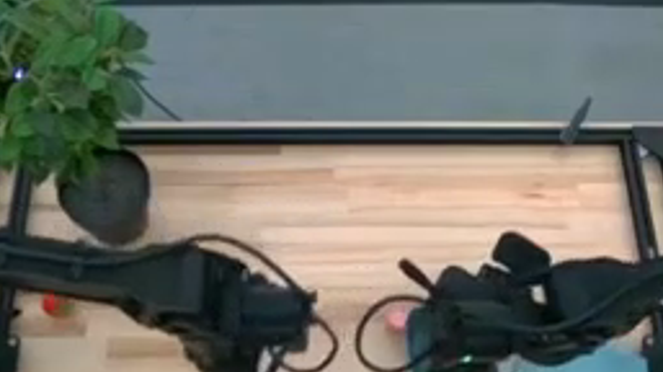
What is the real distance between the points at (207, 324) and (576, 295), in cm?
32.2
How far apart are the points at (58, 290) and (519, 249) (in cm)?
47.3
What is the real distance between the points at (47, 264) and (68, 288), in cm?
2.5
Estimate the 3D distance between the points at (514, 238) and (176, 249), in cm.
37.1
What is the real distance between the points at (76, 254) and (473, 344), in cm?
35.6
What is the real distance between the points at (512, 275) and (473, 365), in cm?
10.6
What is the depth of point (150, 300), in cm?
68.8
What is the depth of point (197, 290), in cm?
70.2
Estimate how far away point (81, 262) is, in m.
0.684
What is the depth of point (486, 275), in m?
0.901
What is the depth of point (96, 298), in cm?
69.4
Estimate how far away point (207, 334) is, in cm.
71.6
